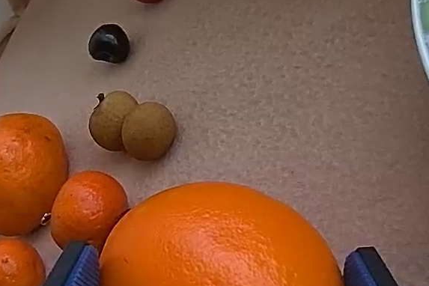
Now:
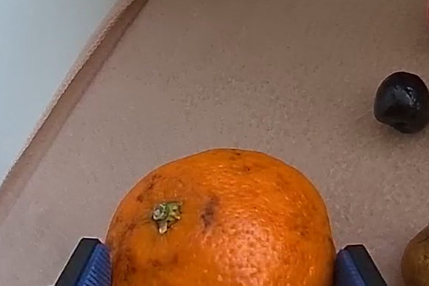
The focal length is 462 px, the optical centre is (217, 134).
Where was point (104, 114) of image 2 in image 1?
out of view
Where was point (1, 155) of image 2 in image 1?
out of view
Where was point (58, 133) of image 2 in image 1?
out of view
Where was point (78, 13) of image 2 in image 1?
out of view
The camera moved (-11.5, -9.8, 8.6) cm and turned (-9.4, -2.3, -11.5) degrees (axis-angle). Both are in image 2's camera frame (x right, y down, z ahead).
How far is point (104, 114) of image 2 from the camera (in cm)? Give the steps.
Same point in image 1: out of view, so can't triangulate
Depth ≈ 28.7 cm
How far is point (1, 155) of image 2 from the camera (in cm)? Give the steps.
Same point in image 1: out of view, so can't triangulate
Depth ≈ 29.9 cm
